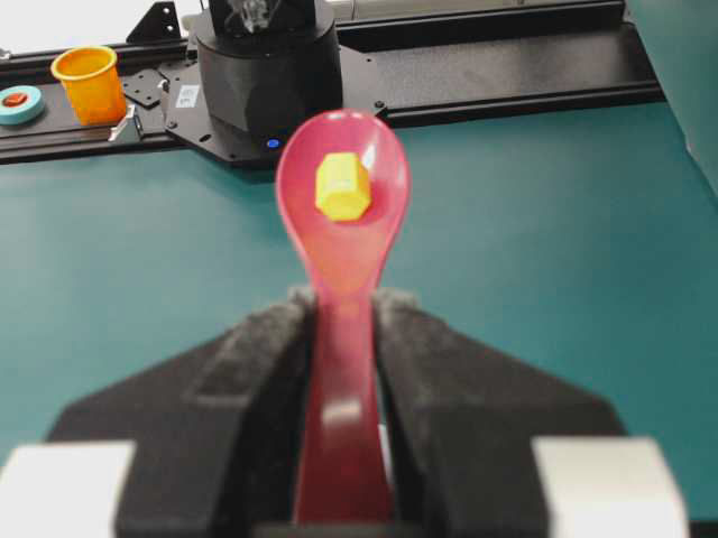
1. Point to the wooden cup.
I can't find the wooden cup in this picture.
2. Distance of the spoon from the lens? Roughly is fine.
Approximately 7 inches.
